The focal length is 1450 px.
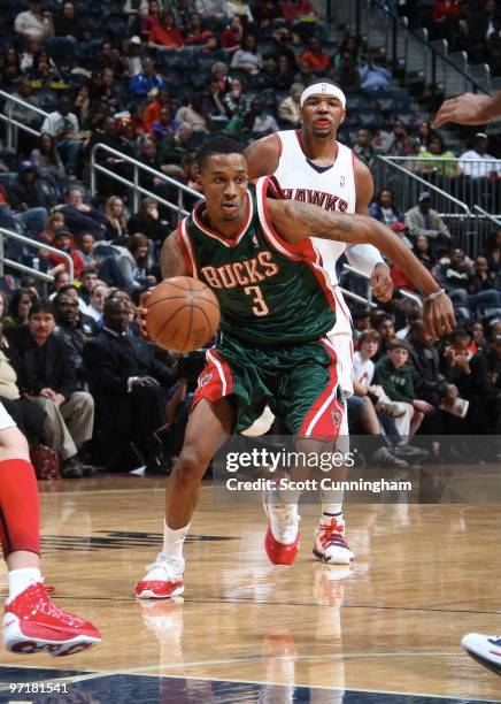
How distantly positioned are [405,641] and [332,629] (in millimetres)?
348

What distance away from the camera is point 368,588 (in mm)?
6293

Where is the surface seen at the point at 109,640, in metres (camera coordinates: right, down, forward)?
(-0.48, 0.99, 4.98)

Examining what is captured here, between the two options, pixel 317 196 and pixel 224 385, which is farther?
pixel 317 196

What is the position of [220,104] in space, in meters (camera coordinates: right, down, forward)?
(-0.39, -3.20, 18.77)

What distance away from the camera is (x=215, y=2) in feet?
69.1

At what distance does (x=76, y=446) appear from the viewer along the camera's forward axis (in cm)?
1195

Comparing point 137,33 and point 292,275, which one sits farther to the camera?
point 137,33

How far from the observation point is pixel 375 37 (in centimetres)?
2298

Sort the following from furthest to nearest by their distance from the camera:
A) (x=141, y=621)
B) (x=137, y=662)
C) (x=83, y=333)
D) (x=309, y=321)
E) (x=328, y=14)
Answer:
1. (x=328, y=14)
2. (x=83, y=333)
3. (x=309, y=321)
4. (x=141, y=621)
5. (x=137, y=662)

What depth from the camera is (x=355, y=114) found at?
66.6 ft

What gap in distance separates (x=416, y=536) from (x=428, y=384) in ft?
18.5

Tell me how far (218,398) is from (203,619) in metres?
1.09

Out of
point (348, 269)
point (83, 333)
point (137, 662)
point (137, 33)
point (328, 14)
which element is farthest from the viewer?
point (328, 14)

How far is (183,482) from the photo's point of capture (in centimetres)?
606

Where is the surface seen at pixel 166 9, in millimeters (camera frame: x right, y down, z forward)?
(-1149, -4652, 19734)

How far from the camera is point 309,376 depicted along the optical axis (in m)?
6.36

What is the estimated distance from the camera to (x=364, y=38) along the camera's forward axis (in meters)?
22.8

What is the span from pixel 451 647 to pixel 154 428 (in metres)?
7.47

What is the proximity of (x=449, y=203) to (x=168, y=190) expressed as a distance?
423 centimetres

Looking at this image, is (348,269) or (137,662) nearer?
(137,662)

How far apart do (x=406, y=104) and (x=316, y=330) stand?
15.3 m

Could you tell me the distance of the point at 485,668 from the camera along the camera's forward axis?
4.52m
